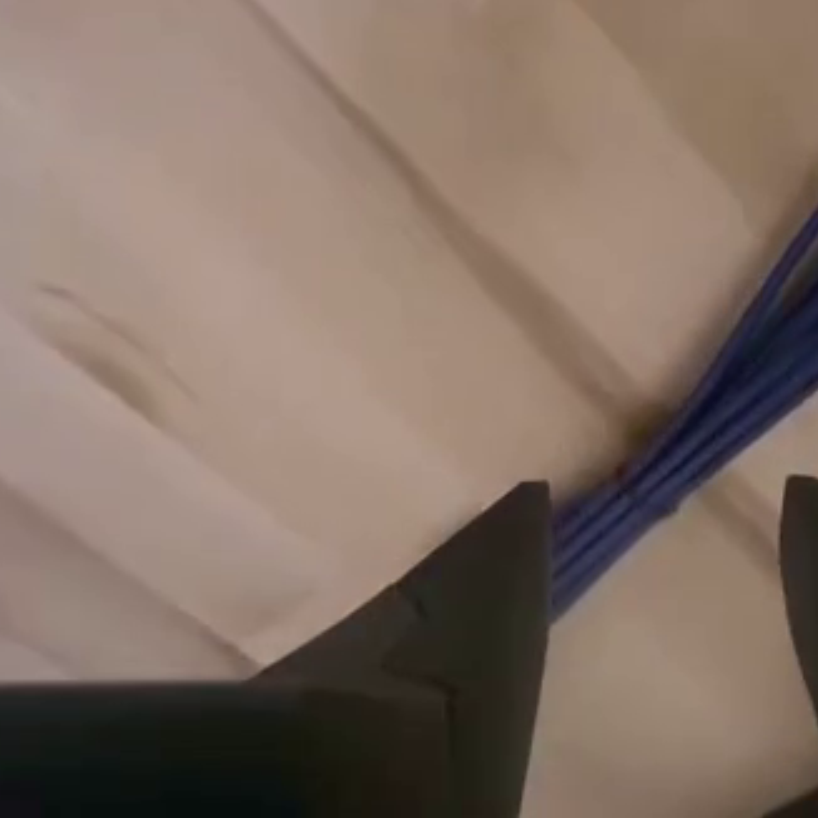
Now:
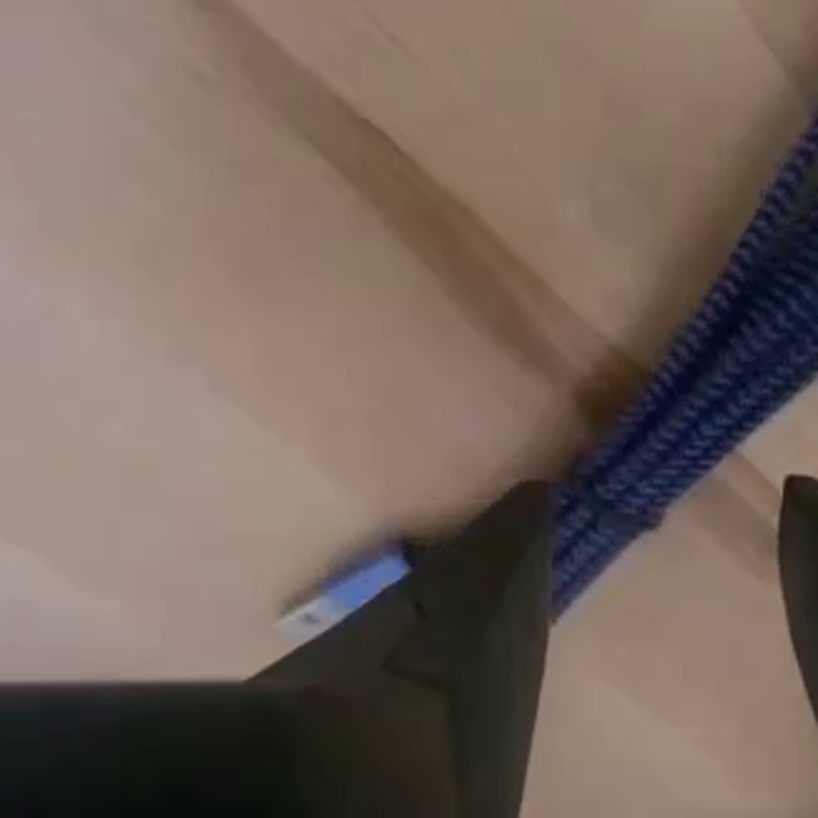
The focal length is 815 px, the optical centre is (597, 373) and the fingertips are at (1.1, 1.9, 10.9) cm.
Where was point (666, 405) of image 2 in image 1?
[681, 433]
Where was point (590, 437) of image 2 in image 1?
[629, 451]
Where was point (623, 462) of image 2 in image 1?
[654, 468]
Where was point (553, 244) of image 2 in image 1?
[607, 327]
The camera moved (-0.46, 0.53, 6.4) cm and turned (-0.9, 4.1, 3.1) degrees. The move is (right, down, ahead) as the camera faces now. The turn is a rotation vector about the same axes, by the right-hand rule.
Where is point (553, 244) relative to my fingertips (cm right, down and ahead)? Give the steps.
Same point in image 1: (607, 327)
Lens distortion: small
With the camera's turn undone = (607, 327) rotated by (0.9, -4.1, -3.1) degrees = (546, 315)
Disparity in y = 315 − 244 = 71 px
Pixels from centre = 315 − 373 = -58 px
Depth = (focal length × move down − pixels from centre × move ahead) / disparity = (815 × 0.53 − (-58) × 6.4) / 71 = (431.95 − (-371.2)) / 71 = 803.15 / 71 = 11.3 cm
Right of the camera = (x − centre x) × depth / focal length = (553 − 597) × 11.3 / 815 = -0.6 cm
Down from the camera = (y − centre y) × depth / focal length = (244 − 373) × 11.3 / 815 = -1.8 cm
From the fingertips = (right, down, depth) − fingertips = (-0.6, -1.8, 11.3) − (1.1, 1.9, 10.9) = (-1.7, -3.7, 0.4) cm
Between the fingers? no
